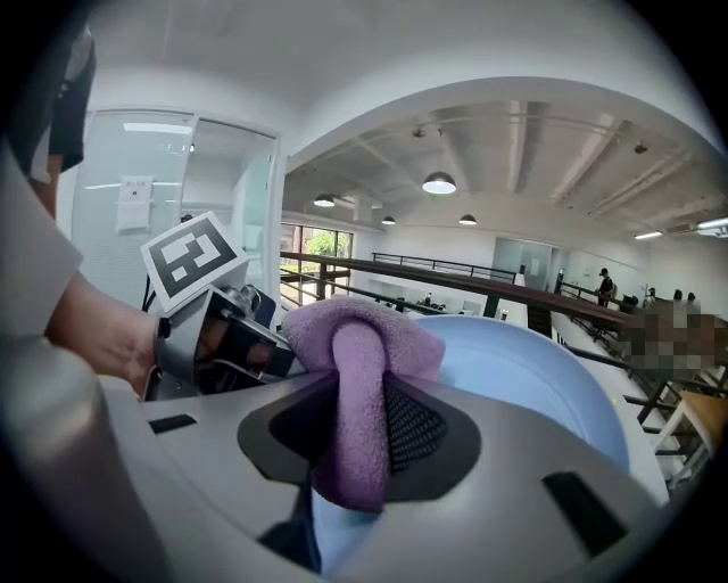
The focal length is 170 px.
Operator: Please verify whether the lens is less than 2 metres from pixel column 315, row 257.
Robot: Yep
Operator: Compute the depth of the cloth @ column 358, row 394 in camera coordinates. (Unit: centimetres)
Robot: Roughly 9.9 centimetres
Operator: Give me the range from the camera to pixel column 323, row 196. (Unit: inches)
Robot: Roughly 159.5 inches
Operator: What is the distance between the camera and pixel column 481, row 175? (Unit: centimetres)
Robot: Roughly 390.0 centimetres
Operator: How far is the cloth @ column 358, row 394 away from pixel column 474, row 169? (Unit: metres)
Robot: Roughly 5.852 metres
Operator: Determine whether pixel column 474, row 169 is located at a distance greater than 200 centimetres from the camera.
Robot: Yep
